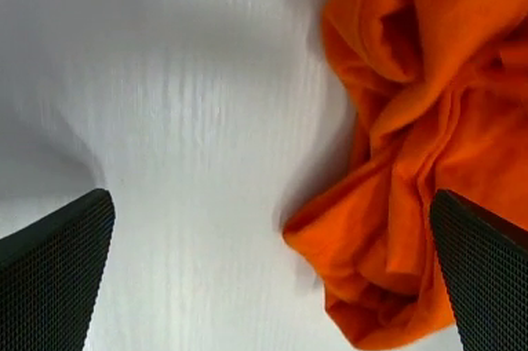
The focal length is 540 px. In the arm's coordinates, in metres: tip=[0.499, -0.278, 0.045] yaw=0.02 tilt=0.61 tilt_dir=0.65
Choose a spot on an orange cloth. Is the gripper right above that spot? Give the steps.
Orange cloth: at (521, 54)
Going straight down, the gripper lands at: (228, 153)
Offset right in the image ≈ 0.085 m
Offset up in the image ≈ 0.028 m
Image right, in the arm's axes = (cos(yaw), sin(yaw)) = (cos(0.02), sin(0.02)) = (1.000, 0.020)
Image up, in the arm's axes = (-sin(yaw), cos(yaw)) = (-0.020, 1.000)
Move = offset right × image right + offset up × image up = 0.085 × (1.000, 0.020) + 0.028 × (-0.020, 1.000) = (0.084, 0.030) m
Target = tip + move = (0.499, -0.278) + (0.084, 0.030) = (0.583, -0.248) m
Length of the move = √(0.084² + 0.030²) = 0.089 m
Lined up (within 0.02 m)? 0.089 ≥ 0.02, so no
